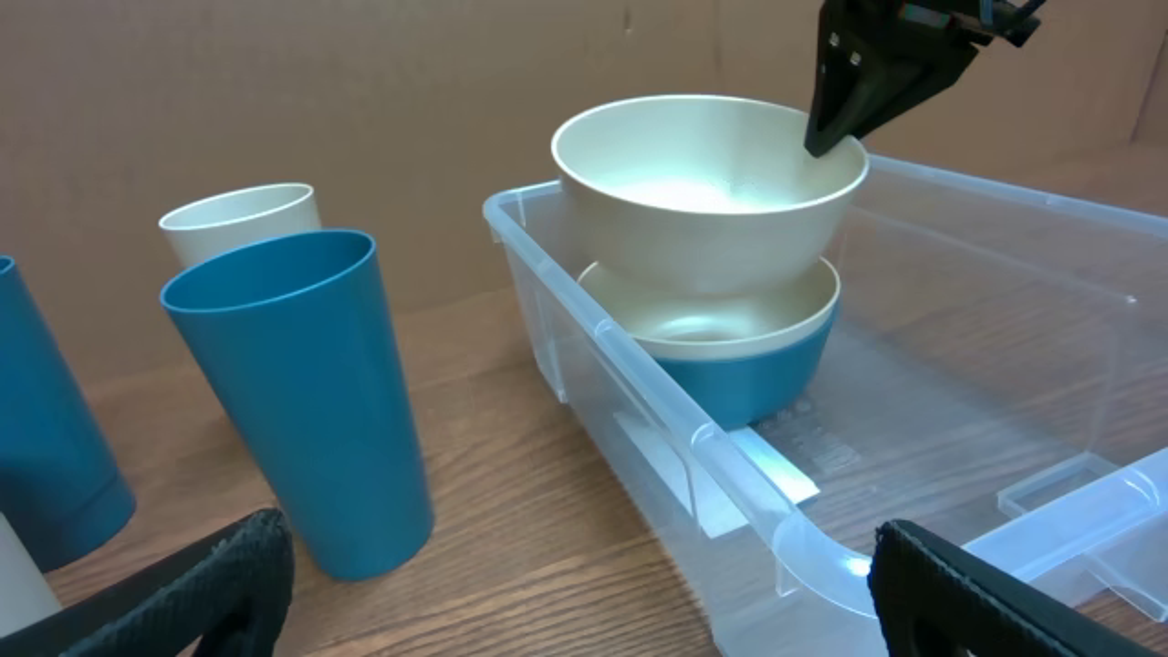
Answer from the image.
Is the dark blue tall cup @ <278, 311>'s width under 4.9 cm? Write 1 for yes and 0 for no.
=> 0
